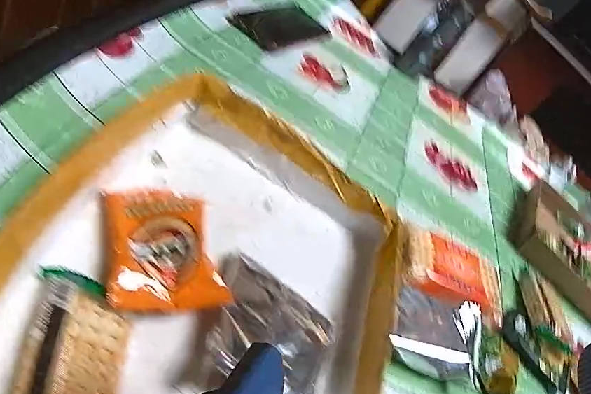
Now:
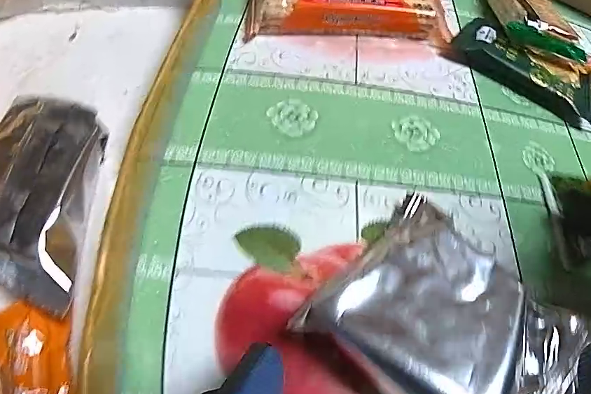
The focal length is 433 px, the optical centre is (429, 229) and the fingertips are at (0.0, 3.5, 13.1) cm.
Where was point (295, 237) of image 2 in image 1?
out of view
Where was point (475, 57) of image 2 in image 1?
[512, 342]
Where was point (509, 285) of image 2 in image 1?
out of view
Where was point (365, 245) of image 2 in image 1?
out of view
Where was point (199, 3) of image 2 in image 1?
[379, 254]
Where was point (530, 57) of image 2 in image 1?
[541, 348]
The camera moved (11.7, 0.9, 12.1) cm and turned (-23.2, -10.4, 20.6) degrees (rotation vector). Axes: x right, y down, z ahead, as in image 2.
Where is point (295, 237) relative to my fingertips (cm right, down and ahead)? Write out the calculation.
Match in image 1: out of view, so can't triangulate
Depth by eye ≈ 15.4 cm
Right of the camera = (x − centre x) × depth ÷ focal length = (295 − 429) × 15.4 ÷ 433 = -4.8 cm
Down from the camera = (y − centre y) × depth ÷ focal length = (237 − 229) × 15.4 ÷ 433 = 0.3 cm
Offset = (right, down, depth) − fingertips = (-4.8, 0.3, 15.4) − (0.0, 3.5, 13.1) = (-4.8, -3.2, 2.3) cm
Between the fingers? no
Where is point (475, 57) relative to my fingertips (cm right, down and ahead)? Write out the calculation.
Match in image 1: (512, 342)
Lens distortion: small
With the camera's turn undone = (512, 342) rotated by (23.2, 10.4, -20.6) degrees = (600, 115)
Disparity in x = 600 − 475 = 125 px
Pixels from centre = 600 − 429 = 171 px
Depth = (focal length × move right − pixels from centre × move ahead) ÷ disparity = (433 × 11.7 − 171 × 12.1) ÷ 125 = (5066.1 − 2069.1) ÷ 125 = 2997 ÷ 125 = 24.0 cm
Right of the camera ≈ 2.7 cm
Down from the camera ≈ -10.2 cm
Offset = (right, down, depth) − fingertips = (2.7, -10.2, 24.0) − (0.0, 3.5, 13.1) = (2.7, -13.7, 10.9) cm
Between the fingers? no
